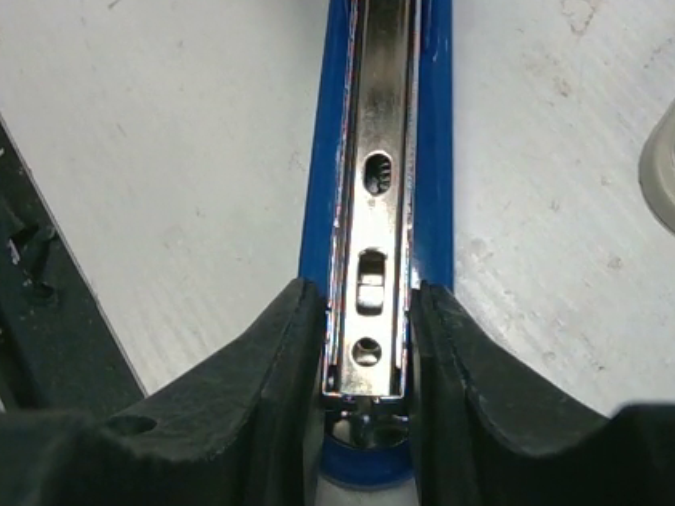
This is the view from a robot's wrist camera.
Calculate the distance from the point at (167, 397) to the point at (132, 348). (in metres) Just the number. 0.086
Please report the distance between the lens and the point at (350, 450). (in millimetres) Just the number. 144
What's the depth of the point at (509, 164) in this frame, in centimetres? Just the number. 17.1
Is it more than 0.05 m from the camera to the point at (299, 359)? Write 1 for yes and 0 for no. 1
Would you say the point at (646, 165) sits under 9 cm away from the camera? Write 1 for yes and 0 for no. 0
